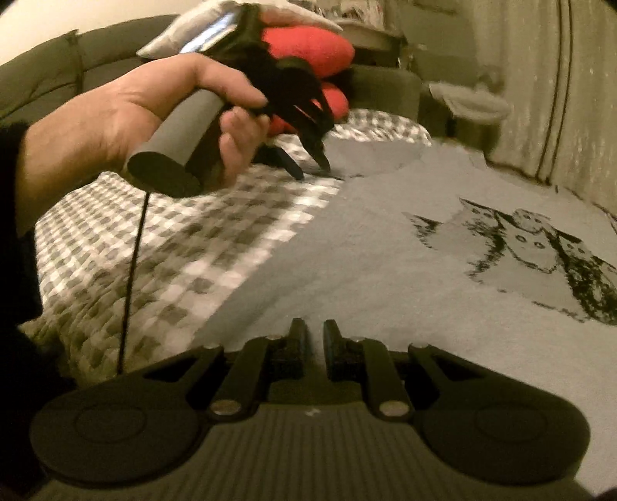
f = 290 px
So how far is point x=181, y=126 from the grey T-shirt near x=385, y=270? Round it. I'd say 18 centimetres.
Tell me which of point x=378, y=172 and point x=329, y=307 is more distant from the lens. I think point x=378, y=172.
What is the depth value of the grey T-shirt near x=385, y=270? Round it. Looks like 22 centimetres.
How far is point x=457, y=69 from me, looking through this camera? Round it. 124 centimetres or so.
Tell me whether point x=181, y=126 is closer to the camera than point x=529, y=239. Yes
